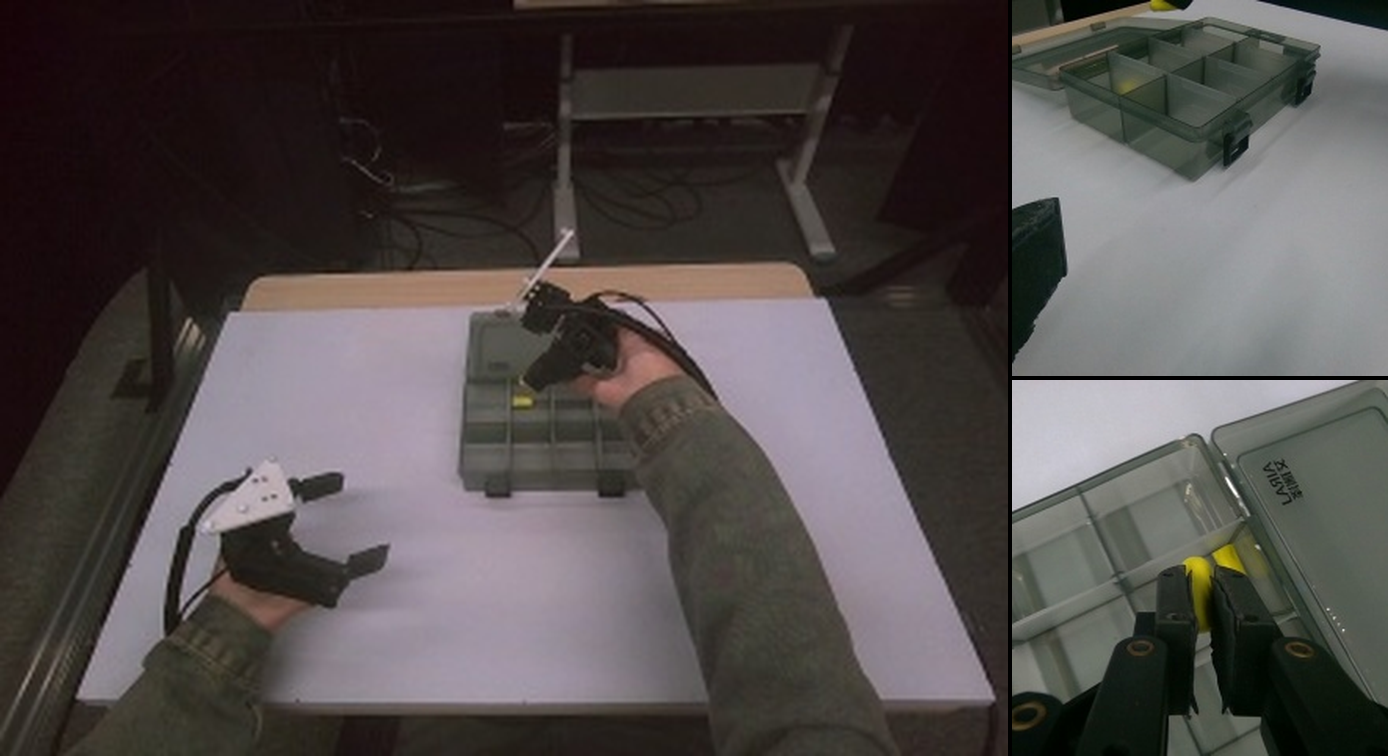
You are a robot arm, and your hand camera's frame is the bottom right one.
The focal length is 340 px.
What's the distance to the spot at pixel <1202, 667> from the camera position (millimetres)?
183
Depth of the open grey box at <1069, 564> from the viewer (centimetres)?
18.6
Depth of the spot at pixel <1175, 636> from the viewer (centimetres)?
7.4
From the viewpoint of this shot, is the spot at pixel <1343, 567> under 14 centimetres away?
Nope.
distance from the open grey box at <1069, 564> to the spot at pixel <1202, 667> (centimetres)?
9.3
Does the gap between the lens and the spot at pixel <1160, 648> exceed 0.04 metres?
Yep.
